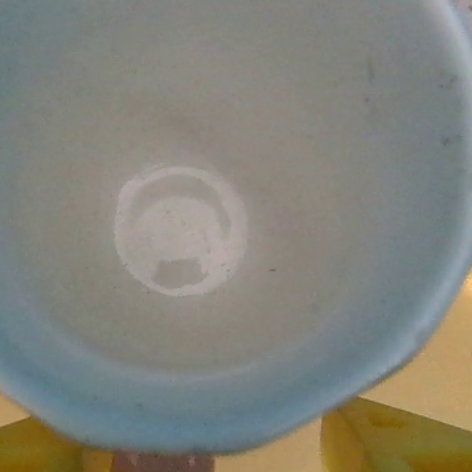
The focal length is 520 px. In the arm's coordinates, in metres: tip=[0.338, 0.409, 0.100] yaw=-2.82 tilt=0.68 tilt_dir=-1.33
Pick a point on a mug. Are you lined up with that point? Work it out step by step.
Mug: pixel (185, 98)
Going straight down, the gripper lands at: (219, 422)
Gap right in the picture ≈ -0.006 m
Gap up in the picture ≈ 0.062 m
Picture right, in the arm's axes = (cos(yaw), sin(yaw)) = (cos(-2.82), sin(-2.82)) = (-0.949, -0.316)
Picture up, in the arm's axes = (-sin(yaw), cos(yaw)) = (0.316, -0.949)
Move = gap right × picture right + gap up × picture up = -0.006 × (-0.949, -0.316) + 0.062 × (0.316, -0.949) = (0.025, -0.057) m
Goal = tip + move = (0.338, 0.409) + (0.025, -0.057) = (0.363, 0.352) m
Length of the move = √(0.025² + (-0.057)²) = 0.062 m
Lined up (within 0.02 m)? 0.062 ≥ 0.02, so no
